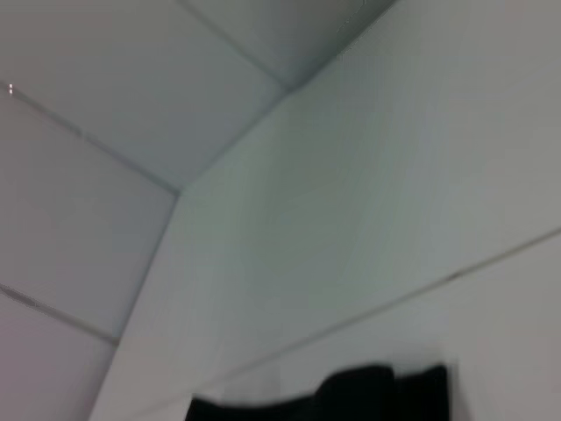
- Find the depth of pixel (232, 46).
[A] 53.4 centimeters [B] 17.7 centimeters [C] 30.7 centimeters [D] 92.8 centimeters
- [D] 92.8 centimeters
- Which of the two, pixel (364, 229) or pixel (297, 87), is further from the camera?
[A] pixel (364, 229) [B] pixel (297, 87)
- [B] pixel (297, 87)
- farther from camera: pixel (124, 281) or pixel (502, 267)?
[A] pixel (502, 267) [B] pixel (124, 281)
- [B] pixel (124, 281)
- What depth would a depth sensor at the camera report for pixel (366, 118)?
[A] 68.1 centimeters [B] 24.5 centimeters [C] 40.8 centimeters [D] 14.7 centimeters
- [A] 68.1 centimeters
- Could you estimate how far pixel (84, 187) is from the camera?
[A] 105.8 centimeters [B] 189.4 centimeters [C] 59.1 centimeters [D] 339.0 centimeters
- [A] 105.8 centimeters
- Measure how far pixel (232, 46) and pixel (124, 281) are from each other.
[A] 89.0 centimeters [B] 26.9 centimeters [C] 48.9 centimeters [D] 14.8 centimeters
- [C] 48.9 centimeters
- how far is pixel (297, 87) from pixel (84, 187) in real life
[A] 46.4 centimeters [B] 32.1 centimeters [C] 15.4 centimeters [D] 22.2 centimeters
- [A] 46.4 centimeters
